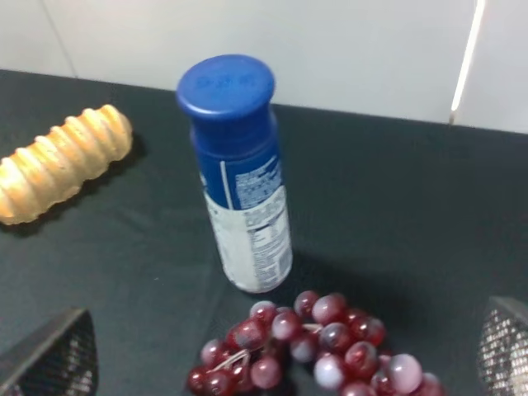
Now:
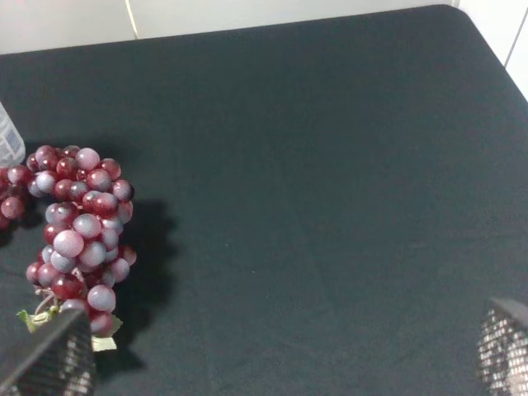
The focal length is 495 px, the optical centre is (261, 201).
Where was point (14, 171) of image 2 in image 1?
[282, 322]
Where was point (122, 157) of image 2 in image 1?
[415, 319]
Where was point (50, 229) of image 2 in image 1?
out of view
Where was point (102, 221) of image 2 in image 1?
out of view
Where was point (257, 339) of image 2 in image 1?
out of view
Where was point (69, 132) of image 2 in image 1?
[344, 249]
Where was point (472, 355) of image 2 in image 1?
out of view
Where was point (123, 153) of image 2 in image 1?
[416, 312]
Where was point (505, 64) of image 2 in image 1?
out of view
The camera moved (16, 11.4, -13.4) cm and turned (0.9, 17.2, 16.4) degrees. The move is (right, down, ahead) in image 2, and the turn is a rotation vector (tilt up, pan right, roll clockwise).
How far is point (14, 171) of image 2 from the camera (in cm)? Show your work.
In image 1: (282, 322)
Lens distortion: small
Without the rotation = (282, 322) rotated by (-0.9, -17.2, -16.4) degrees = (169, 343)
Parallax in y = 343 - 171 = 172 px
Pixels from centre = 343 - 201 = 142 px
Depth = (focal length * move down - pixels from centre * move ahead) / parallax = (495 * 11.4 - 142 * (-13.4)) / 172 = (5643 - (-1902.8)) / 172 = 7545.8 / 172 = 43.9 cm
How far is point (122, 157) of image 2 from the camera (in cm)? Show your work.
In image 1: (415, 319)
Lens distortion: small
Without the rotation = (415, 319) rotated by (-0.9, -17.2, -16.4) degrees = (290, 295)
Parallax in x = 290 - 122 = 168 px
Pixels from centre = 290 - 261 = 29 px
Depth = (focal length * move right - pixels from centre * move ahead) / parallax = (495 * 16 - 29 * (-13.4)) / 168 = (7920 - (-388.6)) / 168 = 8308.6 / 168 = 49.5 cm
